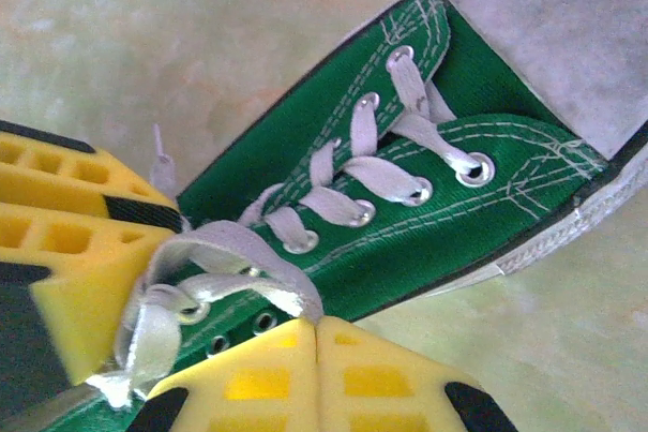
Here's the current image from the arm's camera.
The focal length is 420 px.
by how far is the shoe seen at 470,132 above or below the gripper axis in the wrist cam image
=> Up by 1.5 inches
I need the approach-axis distance from the fingertips to the top eyelet seen at 482,175.
=> Around 1.1 inches
The shoe seen at 470,132: still ahead of the fingertips after they advance 2.5 inches in the direction they face?
=> No
